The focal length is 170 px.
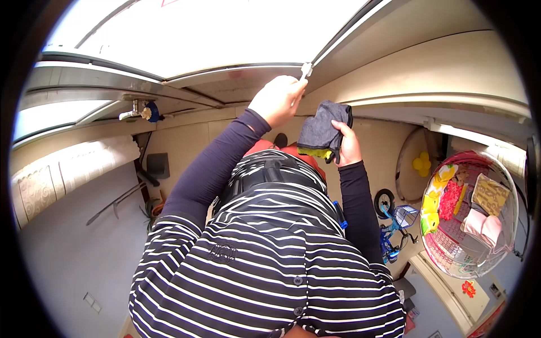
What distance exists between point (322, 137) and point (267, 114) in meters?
0.16

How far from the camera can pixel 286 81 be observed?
309mm

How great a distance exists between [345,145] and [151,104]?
2.257 feet

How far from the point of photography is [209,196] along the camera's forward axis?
1.099ft

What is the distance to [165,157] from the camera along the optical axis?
1292 mm

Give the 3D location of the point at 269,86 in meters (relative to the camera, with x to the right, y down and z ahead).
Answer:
(-0.009, -0.177, 0.313)

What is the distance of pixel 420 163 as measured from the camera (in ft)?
4.62

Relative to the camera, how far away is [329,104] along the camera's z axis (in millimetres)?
418

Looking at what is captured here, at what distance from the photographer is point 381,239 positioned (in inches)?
58.77

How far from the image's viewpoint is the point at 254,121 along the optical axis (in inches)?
12.65

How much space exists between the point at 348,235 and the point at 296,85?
0.38m

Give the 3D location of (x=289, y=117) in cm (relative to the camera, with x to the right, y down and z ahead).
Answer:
(3.0, -11.7, 33.5)

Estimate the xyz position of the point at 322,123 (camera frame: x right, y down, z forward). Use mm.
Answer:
(118, -129, 402)

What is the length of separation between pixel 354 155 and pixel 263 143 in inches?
13.32

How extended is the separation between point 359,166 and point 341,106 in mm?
170

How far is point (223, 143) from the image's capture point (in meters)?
0.33

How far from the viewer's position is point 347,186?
0.40 meters
